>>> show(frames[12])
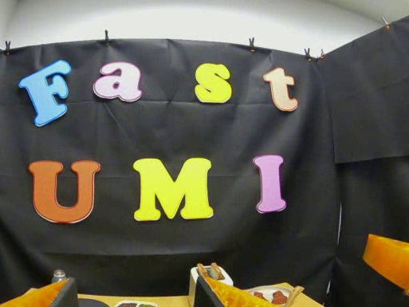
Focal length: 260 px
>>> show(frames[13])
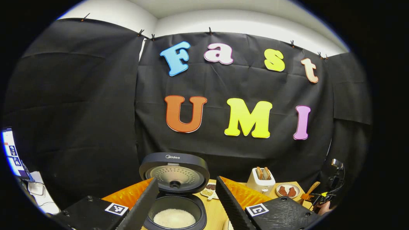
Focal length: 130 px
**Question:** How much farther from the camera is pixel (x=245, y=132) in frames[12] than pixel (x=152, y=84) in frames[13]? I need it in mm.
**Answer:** 221 millimeters

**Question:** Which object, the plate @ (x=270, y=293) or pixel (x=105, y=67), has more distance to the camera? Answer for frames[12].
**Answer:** pixel (x=105, y=67)

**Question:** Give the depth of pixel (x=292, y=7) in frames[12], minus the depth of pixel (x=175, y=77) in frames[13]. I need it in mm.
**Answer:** 684 millimeters

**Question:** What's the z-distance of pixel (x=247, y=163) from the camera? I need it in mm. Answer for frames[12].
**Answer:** 1104 millimeters

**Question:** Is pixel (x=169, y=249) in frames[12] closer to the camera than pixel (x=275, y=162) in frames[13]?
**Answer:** no

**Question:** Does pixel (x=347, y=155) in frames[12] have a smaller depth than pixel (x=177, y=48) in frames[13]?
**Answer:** no

